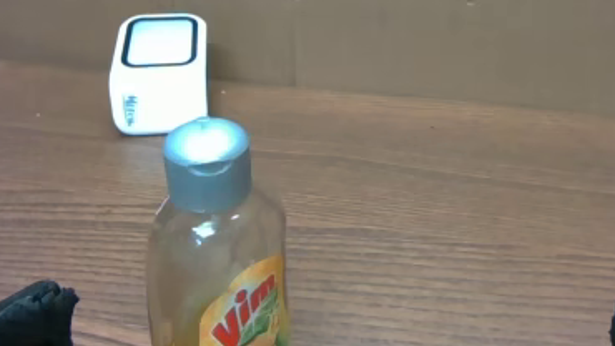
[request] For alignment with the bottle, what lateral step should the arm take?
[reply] Left: 5.2 centimetres.
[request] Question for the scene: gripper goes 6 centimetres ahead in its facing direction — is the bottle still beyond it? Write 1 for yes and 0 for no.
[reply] 1
